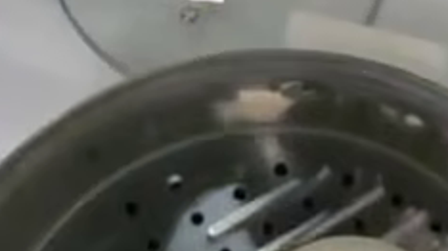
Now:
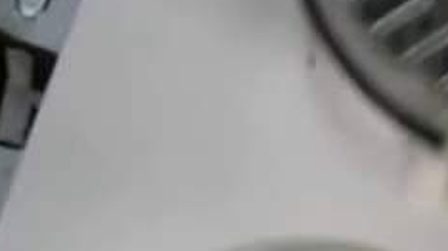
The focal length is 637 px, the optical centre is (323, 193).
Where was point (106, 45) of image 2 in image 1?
out of view
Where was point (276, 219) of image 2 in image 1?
out of view
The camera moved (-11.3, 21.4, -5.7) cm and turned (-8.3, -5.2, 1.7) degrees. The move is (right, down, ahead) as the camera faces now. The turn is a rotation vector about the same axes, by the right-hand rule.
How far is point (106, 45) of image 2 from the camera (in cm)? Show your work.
Match in image 1: out of view, so can't triangulate
Estimated depth ~ 50.3 cm
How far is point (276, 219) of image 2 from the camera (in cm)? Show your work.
Match in image 1: out of view, so can't triangulate
Estimated depth ~ 47.7 cm
